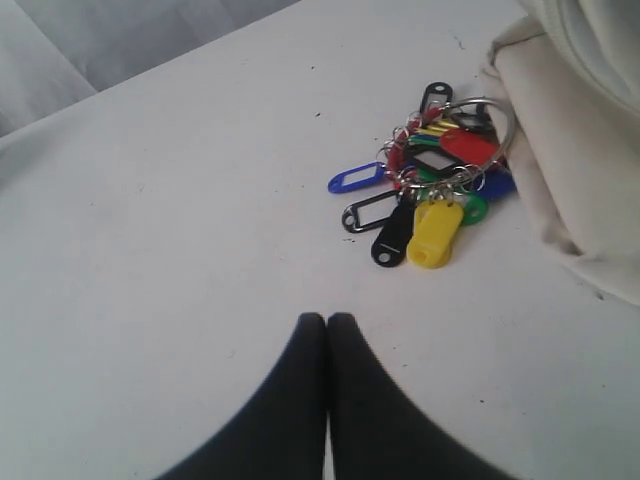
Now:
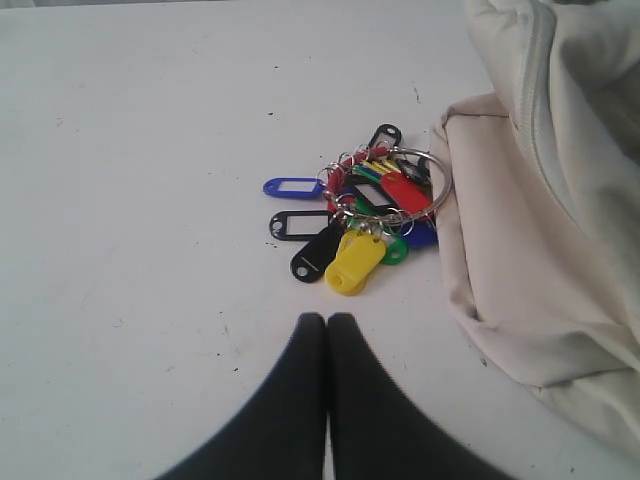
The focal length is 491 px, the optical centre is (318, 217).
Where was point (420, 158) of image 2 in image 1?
[477, 105]
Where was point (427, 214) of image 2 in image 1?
[496, 161]
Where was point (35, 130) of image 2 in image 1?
[122, 199]
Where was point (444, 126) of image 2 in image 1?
[493, 63]
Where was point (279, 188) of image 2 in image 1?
[343, 183]
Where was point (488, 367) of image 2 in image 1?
[605, 300]
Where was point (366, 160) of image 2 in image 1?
[420, 127]
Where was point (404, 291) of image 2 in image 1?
[494, 247]
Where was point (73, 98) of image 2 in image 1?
[145, 161]
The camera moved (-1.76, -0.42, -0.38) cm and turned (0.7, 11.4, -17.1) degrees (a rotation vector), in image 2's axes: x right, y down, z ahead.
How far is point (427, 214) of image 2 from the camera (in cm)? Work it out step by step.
In image 1: (496, 161)
Lens distortion: small
Corrected for the turn = (496, 161) rotated by (-0.7, -11.4, 17.1) degrees = (400, 208)
Shift in x = 400 − 427 = -27 px
Pixels from centre = 400 − 318 = 82 px
Depth = (focal length × move right − pixels from centre × move ahead) ÷ shift = (491 × (-1.76) − 82 × (-0.38)) ÷ (-27) = (-864.16 − (-31.16)) ÷ (-27) = -833 ÷ (-27) = 30.9 cm
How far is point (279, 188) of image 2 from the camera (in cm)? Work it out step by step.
In image 1: (343, 183)
Lens distortion: small
Corrected for the turn = (343, 183) rotated by (-0.7, -11.4, 17.1) degrees = (254, 183)
Shift in x = 254 − 279 = -25 px
Pixels from centre = 254 − 318 = -64 px
Depth = (focal length × move right − pixels from centre × move ahead) ÷ shift = (491 × (-1.76) − (-64) × (-0.38)) ÷ (-25) = (-864.16 − 24.32) ÷ (-25) = -888.48 ÷ (-25) = 35.5 cm
